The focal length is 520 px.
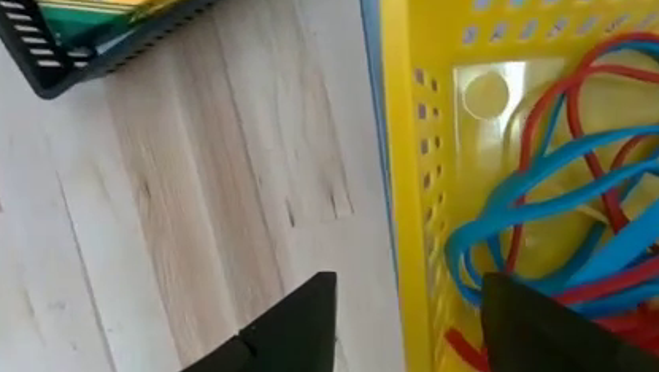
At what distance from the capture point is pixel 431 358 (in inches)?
3.85

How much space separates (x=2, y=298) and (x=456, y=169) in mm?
332

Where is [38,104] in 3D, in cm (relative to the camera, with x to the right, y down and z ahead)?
(-17.7, -5.0, 32.9)

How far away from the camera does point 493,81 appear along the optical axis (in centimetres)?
13.6

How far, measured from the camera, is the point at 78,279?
0.34 metres

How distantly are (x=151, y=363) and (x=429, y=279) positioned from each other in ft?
0.95

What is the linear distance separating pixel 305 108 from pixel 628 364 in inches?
10.13

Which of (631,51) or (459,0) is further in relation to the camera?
(631,51)

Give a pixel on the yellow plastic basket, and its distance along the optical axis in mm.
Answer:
(412,155), 92 mm

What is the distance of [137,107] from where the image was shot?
0.32 meters

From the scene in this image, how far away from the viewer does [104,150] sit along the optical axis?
1.069 ft

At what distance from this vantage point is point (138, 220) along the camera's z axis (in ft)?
1.07

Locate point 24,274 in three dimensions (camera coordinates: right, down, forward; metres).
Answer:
(-0.195, 0.057, 0.342)

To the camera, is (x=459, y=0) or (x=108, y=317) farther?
(x=108, y=317)

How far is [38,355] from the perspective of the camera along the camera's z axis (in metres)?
0.35

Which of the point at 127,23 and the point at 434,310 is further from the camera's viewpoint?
the point at 127,23

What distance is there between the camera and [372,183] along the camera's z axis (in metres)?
0.30

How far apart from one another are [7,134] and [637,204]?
34.9 centimetres
